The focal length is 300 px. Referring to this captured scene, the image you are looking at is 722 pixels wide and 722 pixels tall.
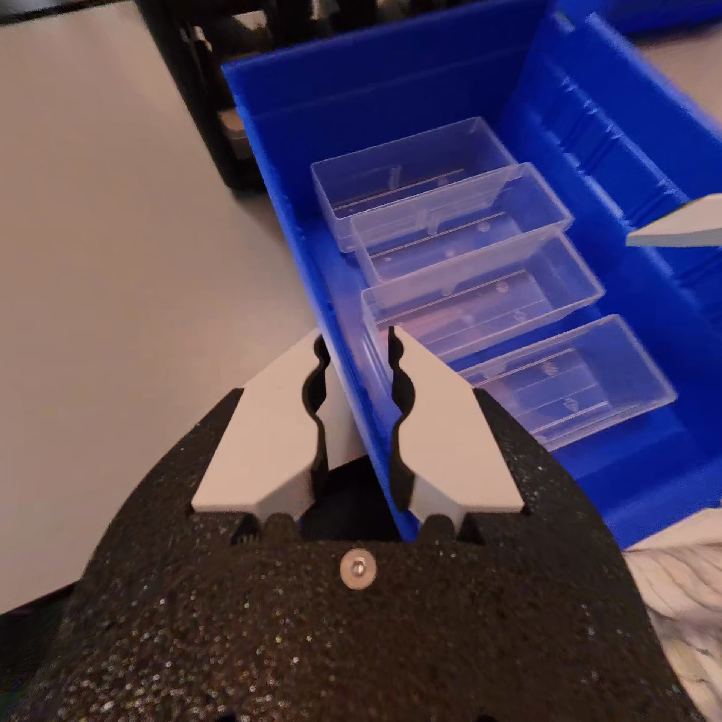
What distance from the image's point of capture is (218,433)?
0.080 meters

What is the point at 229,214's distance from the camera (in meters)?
0.258

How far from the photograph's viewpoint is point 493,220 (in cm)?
24.4

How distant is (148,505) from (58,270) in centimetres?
28.3

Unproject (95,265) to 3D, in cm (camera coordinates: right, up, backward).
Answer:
(-21.2, 7.6, -24.2)

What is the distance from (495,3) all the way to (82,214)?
33.8cm

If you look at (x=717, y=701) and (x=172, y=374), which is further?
(x=172, y=374)

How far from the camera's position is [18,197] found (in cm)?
26.3

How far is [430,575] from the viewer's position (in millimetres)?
49

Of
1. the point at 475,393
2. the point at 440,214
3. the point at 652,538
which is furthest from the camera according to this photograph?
the point at 440,214

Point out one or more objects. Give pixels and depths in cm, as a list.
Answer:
- beige table (117,273): 23.9 cm
- black cabinet (219,117): 20.6 cm
- pale cloth (683,586): 14.5 cm
- blue bin (371,90): 19.6 cm

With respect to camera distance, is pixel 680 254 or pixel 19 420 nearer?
pixel 680 254

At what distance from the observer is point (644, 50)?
1.079 feet

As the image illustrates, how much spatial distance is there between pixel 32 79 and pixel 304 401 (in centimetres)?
49.4

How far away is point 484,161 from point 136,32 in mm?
417

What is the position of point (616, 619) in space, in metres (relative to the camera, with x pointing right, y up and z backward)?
(0.040, -0.041, -0.048)

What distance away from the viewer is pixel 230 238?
0.250 meters

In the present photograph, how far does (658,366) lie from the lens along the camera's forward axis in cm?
19.3
